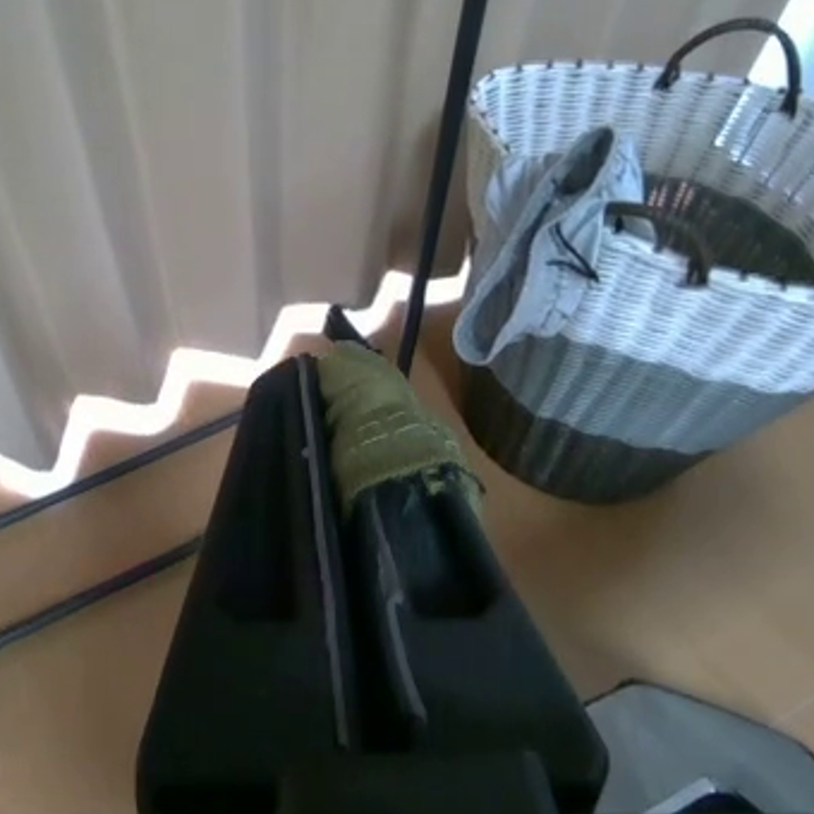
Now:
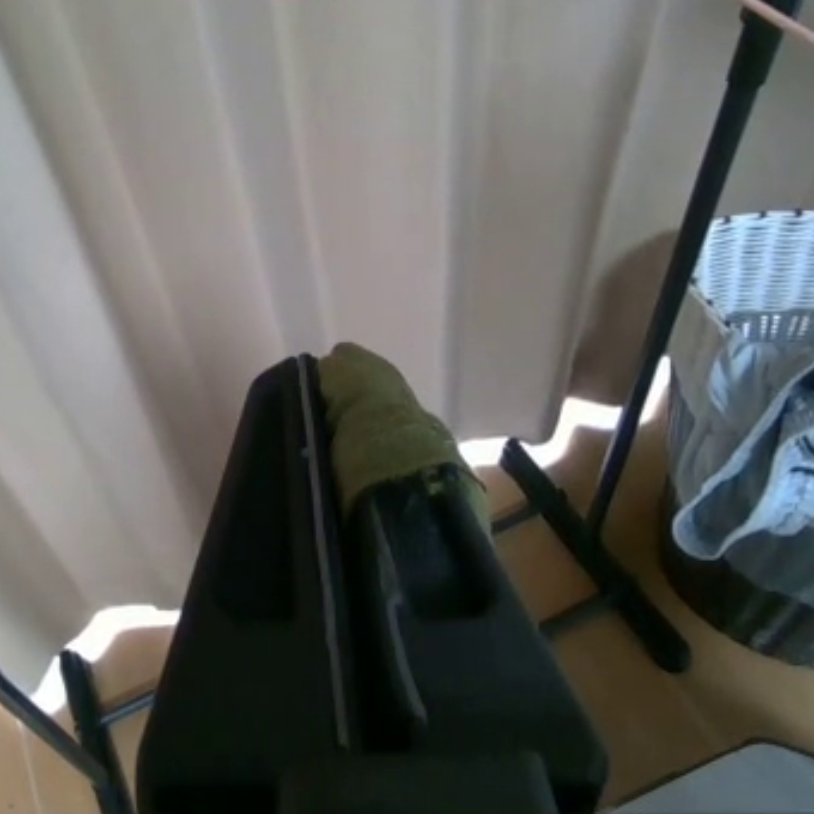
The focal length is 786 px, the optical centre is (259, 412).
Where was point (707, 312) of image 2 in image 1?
[487, 134]
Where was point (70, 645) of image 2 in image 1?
out of view
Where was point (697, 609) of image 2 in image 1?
[491, 453]
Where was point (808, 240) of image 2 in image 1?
[587, 94]
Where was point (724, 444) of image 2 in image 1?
[496, 251]
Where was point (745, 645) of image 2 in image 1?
[530, 484]
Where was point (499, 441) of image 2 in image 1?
[322, 308]
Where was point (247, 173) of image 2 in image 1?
out of view
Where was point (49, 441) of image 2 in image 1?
out of view
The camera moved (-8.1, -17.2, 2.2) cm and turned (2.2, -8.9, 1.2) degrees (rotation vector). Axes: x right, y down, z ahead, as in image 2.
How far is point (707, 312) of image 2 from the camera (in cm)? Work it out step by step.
Same point in image 1: (487, 134)
Lens distortion: small
Without the rotation = (487, 134) rotated by (-2.2, 8.9, -1.2) degrees = (617, 146)
Parallax in y = 146 - 312 = -166 px
Pixels from centre = 146 - 412 = -266 px
Depth = (focal length * move down - pixels from centre * move ahead) / parallax = (786 * (-17.2) - (-266) * 2.2) / (-166) = (-13519.2 - (-585.2)) / (-166) = -12934 / (-166) = 77.9 cm
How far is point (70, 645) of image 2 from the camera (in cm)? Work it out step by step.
Same point in image 1: out of view, so can't triangulate
Depth ~ 113.7 cm
